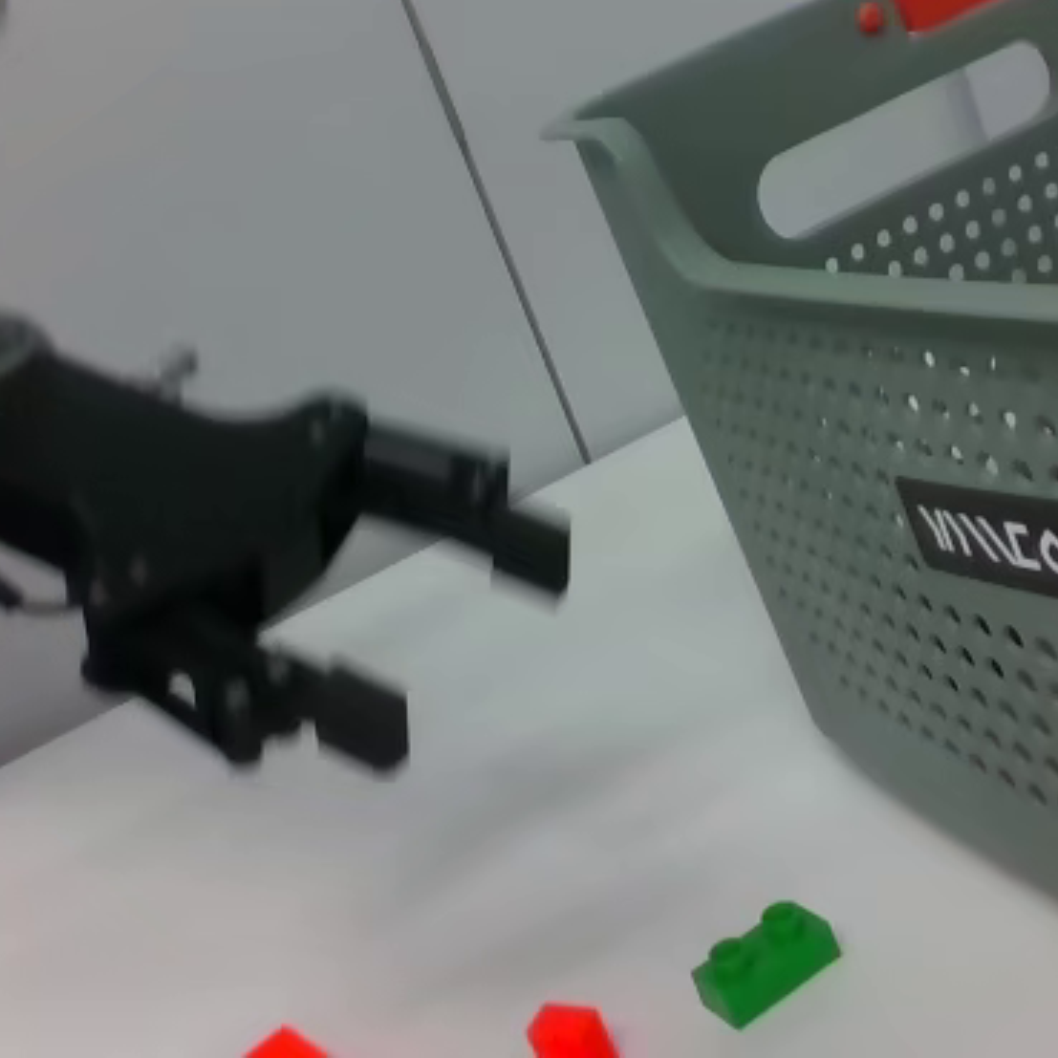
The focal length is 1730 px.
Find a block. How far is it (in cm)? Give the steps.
Position in the image: (758, 970)
Edge pixels: (706, 1002), (822, 918)
Apparent span = sqrt((822 - 706)**2 + (1002 - 918)**2) = 143 px
Actual span ~ 3.4 cm
Depth = focal length * actual span / apparent span = 1730 * 3.4 / 143 = 41.1 cm
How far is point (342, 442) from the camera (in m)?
0.44
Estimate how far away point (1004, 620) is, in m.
0.36
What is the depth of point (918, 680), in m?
0.40
